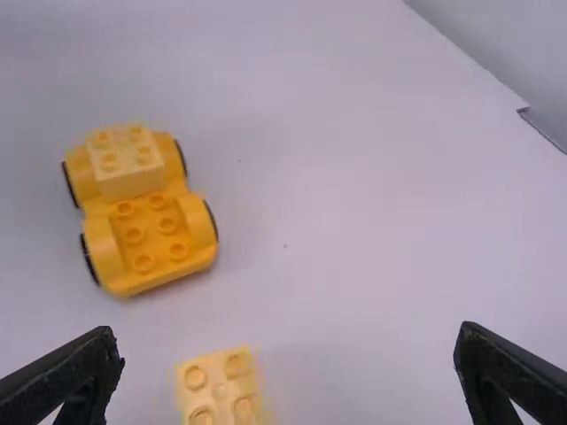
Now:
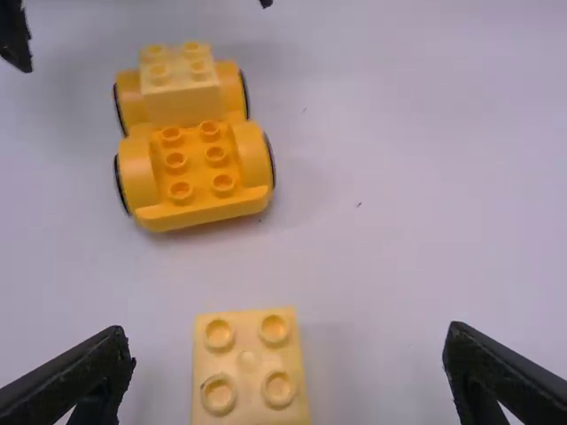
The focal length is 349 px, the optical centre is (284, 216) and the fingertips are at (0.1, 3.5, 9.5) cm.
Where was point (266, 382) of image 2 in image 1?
[235, 406]
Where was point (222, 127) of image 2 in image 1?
[168, 198]
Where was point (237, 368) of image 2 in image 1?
[213, 399]
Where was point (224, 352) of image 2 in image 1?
[200, 389]
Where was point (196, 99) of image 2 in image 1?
[144, 178]
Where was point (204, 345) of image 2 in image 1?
[185, 387]
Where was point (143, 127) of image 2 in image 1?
[96, 201]
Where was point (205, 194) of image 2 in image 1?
[164, 261]
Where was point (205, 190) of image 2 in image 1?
[163, 258]
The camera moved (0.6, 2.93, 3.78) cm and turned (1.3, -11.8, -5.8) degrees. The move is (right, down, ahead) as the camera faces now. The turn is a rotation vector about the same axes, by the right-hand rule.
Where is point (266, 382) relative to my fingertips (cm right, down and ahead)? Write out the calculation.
In image 1: (235, 406)
Lens distortion: small
Corrected for the turn = (235, 406) rotated by (-1.3, 11.8, 5.8) degrees = (288, 411)
Shift in y = 411 − 382 = 29 px
Pixels from centre = 411 − 216 = 195 px
Depth = (focal length × move down − pixels from centre × move ahead) ÷ shift = (349 × 2.93 − 195 × 3.78) ÷ 29 = (1022.57 − 737.1) ÷ 29 = 285.47 ÷ 29 = 9.8 cm
Right of the camera = (x − centre x) × depth ÷ focal length = (266 − 284) × 9.8 ÷ 349 = -0.5 cm
Down from the camera = (y − centre y) × depth ÷ focal length = (382 − 216) × 9.8 ÷ 349 = 4.7 cm
From the fingertips = (right, down, depth) − fingertips = (-0.5, 4.7, 9.8) − (0.1, 3.5, 9.5) = (-0.6, 1.2, 0.3) cm
Between the fingers? maybe
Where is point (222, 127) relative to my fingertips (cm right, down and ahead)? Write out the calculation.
In image 1: (168, 198)
Lens distortion: small
Corrected for the turn = (168, 198) rotated by (-1.3, 11.8, 5.8) degrees = (246, 199)
Shift in y = 199 − 127 = 72 px
Pixels from centre = 199 − 216 = -17 px
Depth = (focal length × move down − pixels from centre × move ahead) ÷ shift = (349 × 2.93 − (-17) × 3.78) ÷ 72 = (1022.57 − (-64.26)) ÷ 72 = 1086.83 ÷ 72 = 15.1 cm
Right of the camera = (x − centre x) × depth ÷ focal length = (222 − 284) × 15.1 ÷ 349 = -2.7 cm
Down from the camera = (y − centre y) × depth ÷ focal length = (127 − 216) × 15.1 ÷ 349 = -3.9 cm
From the fingertips = (right, down, depth) − fingertips = (-2.7, -3.9, 15.1) − (0.1, 3.5, 9.5) = (-2.8, -7.4, 5.6) cm
Between the fingers? no
